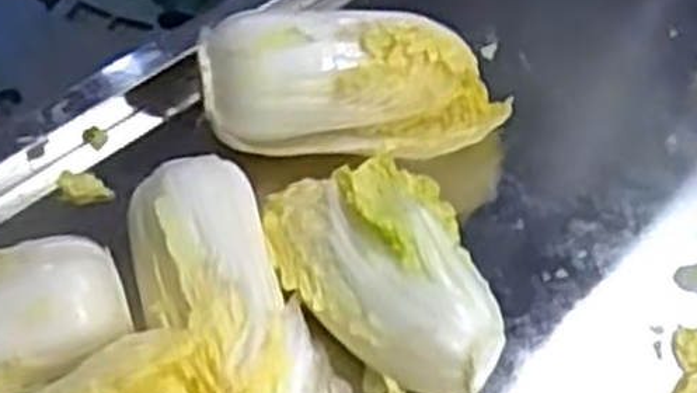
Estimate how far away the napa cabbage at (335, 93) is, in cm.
50.3
